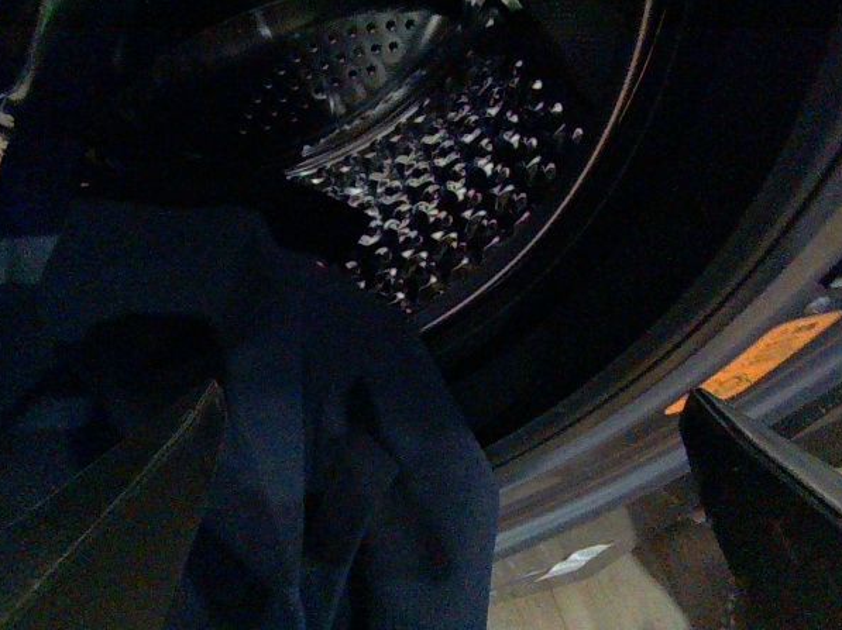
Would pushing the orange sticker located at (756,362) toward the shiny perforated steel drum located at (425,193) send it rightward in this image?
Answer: no
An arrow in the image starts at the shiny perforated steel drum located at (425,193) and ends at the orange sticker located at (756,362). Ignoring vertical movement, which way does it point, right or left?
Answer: right
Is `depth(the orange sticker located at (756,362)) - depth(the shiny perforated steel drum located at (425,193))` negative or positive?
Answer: negative
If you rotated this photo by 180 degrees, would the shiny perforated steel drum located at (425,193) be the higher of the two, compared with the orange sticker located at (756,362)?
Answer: no
